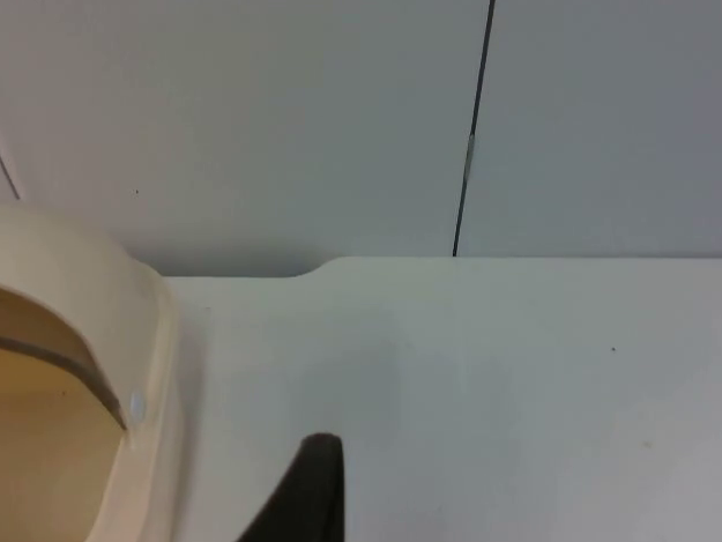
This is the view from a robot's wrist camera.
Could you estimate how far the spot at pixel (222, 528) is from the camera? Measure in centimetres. approximately 50.2 cm
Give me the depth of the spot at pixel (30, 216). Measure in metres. approximately 0.386 m
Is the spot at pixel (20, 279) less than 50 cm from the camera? yes
